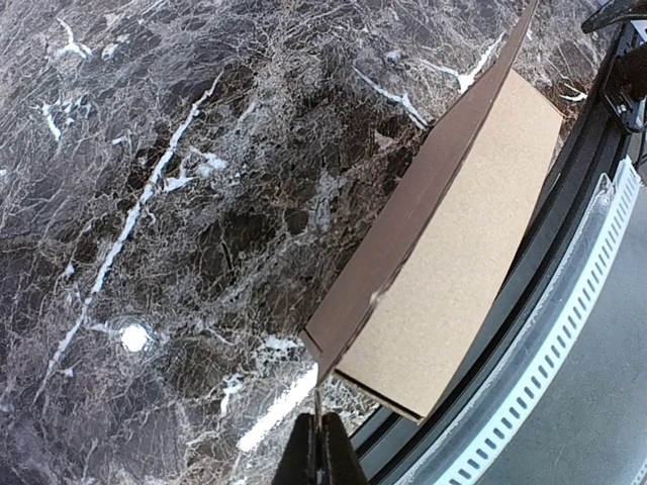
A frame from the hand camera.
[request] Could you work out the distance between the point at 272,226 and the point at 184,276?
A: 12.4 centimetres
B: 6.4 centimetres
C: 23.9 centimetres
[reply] B
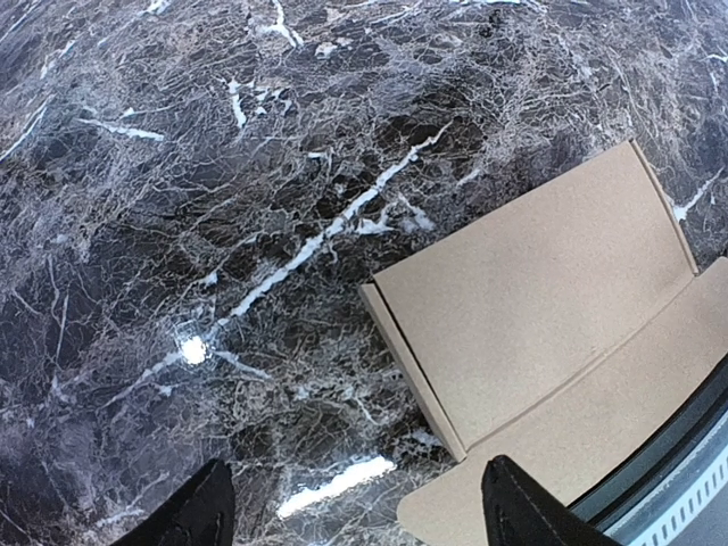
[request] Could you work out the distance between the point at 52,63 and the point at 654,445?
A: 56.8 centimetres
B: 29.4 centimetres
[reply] A
